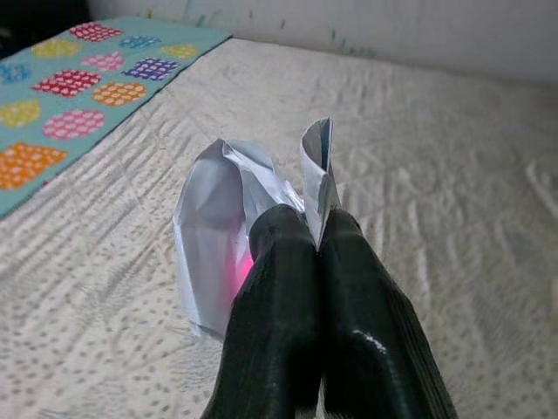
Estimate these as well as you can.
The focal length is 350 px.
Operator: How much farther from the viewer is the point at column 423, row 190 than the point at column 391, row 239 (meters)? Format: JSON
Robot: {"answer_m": 0.10}
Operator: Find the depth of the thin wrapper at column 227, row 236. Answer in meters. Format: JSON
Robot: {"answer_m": 0.13}
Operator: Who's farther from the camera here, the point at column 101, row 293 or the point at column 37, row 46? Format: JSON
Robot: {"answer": "point at column 37, row 46"}
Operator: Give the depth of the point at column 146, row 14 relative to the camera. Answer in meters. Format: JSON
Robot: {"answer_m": 1.31}
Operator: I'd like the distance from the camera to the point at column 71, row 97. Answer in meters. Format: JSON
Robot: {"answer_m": 0.85}
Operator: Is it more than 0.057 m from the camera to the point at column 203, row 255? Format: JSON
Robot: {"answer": true}
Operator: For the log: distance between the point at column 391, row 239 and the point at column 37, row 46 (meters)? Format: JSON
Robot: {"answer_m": 1.12}
